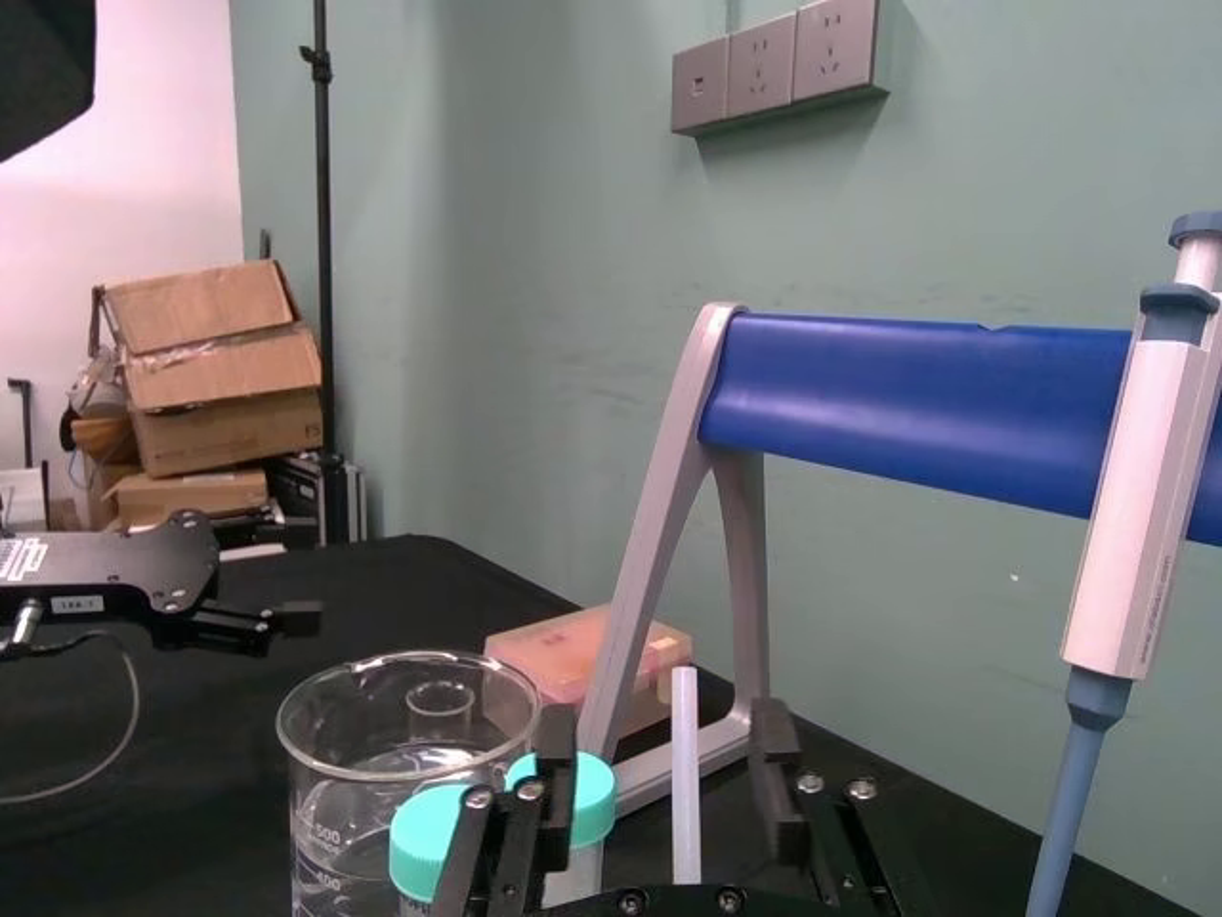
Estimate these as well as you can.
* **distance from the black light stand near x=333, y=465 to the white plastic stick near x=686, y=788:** 112.7 cm.
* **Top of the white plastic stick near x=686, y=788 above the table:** 17.1 cm.
